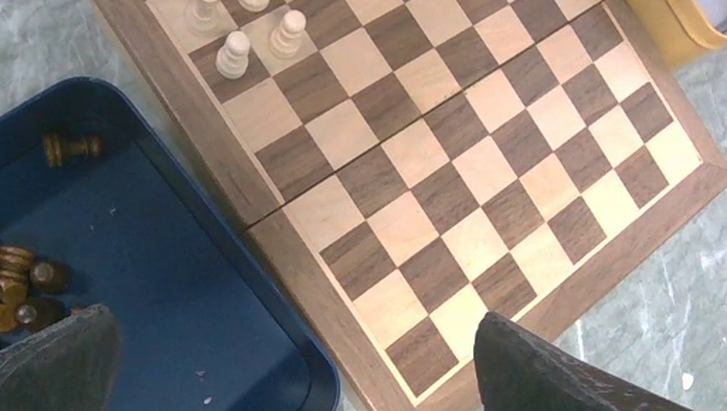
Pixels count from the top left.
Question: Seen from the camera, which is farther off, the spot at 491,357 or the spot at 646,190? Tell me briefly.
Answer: The spot at 646,190 is deeper.

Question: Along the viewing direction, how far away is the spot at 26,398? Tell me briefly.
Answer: It's about 9.6 cm away.

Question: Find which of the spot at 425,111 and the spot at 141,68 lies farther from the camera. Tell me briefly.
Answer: The spot at 425,111 lies farther out.

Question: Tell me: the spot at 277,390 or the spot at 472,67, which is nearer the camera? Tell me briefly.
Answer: The spot at 277,390 is the nearer one.

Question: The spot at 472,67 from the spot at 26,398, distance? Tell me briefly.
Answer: About 31.0 cm apart.

